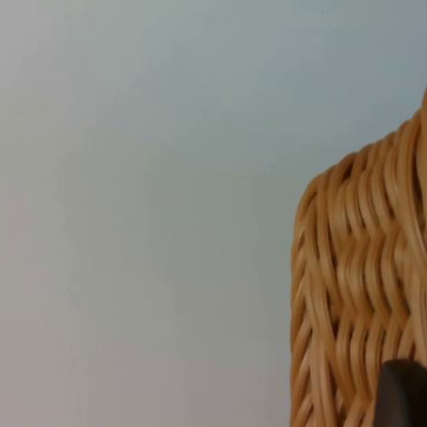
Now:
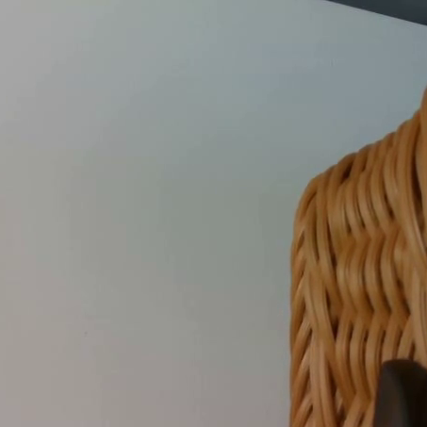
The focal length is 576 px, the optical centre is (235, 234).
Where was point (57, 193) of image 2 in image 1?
[37, 146]
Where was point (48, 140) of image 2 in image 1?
[26, 91]
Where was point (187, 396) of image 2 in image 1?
[174, 353]
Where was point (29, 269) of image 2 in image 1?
[10, 224]
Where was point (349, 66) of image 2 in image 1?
[341, 16]
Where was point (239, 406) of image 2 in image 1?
[228, 363]
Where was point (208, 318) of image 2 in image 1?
[196, 275]
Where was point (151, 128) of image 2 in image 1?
[135, 79]
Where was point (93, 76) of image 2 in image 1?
[73, 23]
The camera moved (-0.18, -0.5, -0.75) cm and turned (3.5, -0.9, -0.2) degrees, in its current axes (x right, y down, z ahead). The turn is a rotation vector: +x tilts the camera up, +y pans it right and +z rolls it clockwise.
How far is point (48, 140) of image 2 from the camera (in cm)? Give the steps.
Same point in image 1: (26, 91)
Lens distortion: small
Without the rotation = (26, 91) rotated by (-3.5, 0.9, 0.2) degrees = (39, 128)
Shift in y = 128 - 140 = -12 px
Pixels from centre = 128 - 234 = -106 px
Depth = (focal length * move down - pixels from centre * move ahead) / shift = (576 * (-0.5) - (-106) * (-0.75)) / (-12) = (-288 - 79.5) / (-12) = -367.5 / (-12) = 30.6 cm
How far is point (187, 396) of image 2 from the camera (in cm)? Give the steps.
Same point in image 1: (174, 353)
Lens distortion: small
Without the rotation = (174, 353) rotated by (-3.5, 0.9, 0.2) degrees = (182, 390)
Shift in y = 390 - 396 = -6 px, too small to triangulate
Depth: about 30.9 cm
